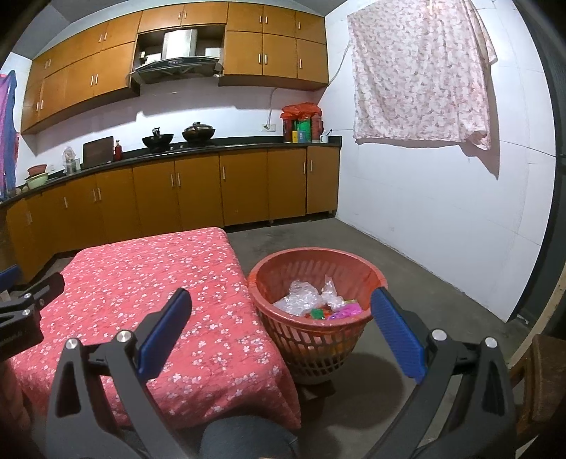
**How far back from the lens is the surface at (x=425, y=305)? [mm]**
Its depth is about 938 millimetres.

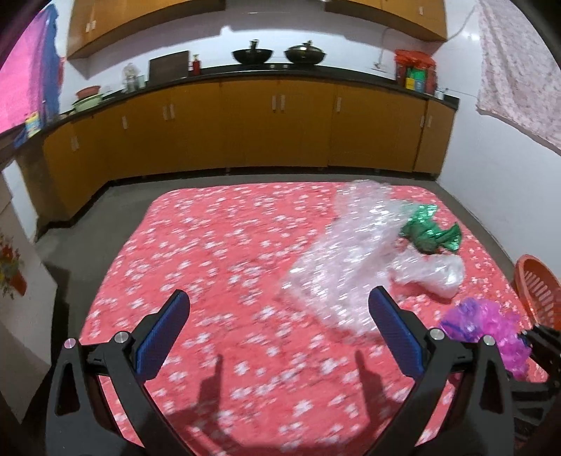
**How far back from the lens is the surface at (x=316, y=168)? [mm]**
Its depth is about 1666 millimetres.

